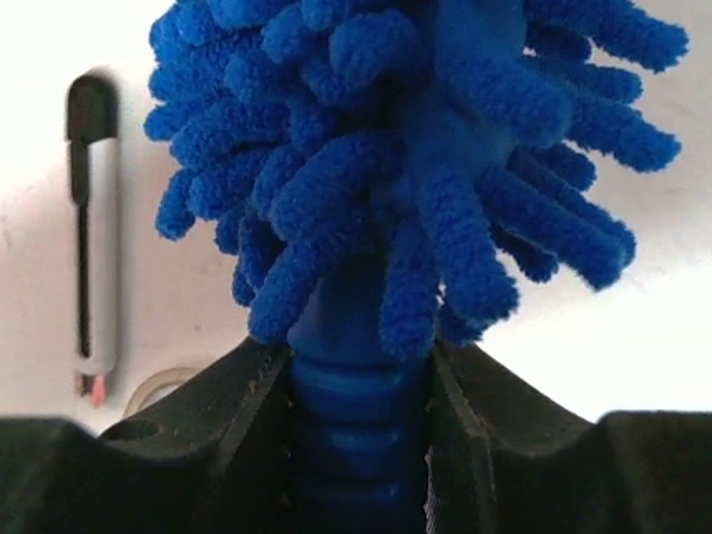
Distance from camera to the spot at column 161, row 407: does it exceed 6.9 centimeters? Answer yes or no.

Yes.

Distance from camera: which is greater, the spot at column 30, row 153 or the spot at column 292, row 231?

The spot at column 30, row 153.

Compare the depth of the spot at column 445, row 251 and the spot at column 331, row 417. Which is farther?

The spot at column 331, row 417.

